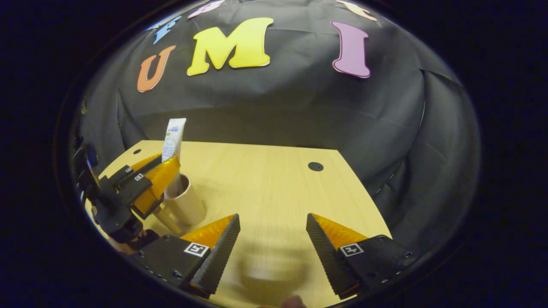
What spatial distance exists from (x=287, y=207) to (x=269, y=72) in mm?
458

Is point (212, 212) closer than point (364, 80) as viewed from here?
Yes

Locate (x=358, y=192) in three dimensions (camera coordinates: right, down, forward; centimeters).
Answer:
(23.3, 7.5, 32.4)

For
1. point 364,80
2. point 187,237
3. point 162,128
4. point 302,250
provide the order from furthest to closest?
point 162,128 > point 364,80 > point 302,250 > point 187,237

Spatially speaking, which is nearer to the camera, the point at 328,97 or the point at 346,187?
the point at 346,187

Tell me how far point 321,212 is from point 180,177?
28.6 cm

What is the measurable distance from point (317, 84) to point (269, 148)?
0.317 m

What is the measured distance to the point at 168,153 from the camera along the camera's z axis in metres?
0.167

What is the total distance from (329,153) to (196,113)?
55.8cm

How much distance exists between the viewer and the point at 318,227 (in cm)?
11.4

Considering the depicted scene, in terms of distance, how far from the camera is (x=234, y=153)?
48.4 cm

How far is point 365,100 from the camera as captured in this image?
0.393 m

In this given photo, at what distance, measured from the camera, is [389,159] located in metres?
0.522

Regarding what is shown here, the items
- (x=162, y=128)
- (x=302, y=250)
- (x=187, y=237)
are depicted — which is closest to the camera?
(x=187, y=237)

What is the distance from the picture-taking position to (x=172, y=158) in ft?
0.546

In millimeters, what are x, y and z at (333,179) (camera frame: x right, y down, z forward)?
(172, 36, 371)

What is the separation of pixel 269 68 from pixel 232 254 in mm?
562

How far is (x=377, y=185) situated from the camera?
0.621 metres

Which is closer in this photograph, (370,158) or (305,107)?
(305,107)

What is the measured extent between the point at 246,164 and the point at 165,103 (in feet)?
1.752

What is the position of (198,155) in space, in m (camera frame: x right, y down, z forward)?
(-0.268, -0.049, 0.463)

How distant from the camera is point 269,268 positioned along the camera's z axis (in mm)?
165

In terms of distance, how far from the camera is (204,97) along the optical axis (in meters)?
0.430
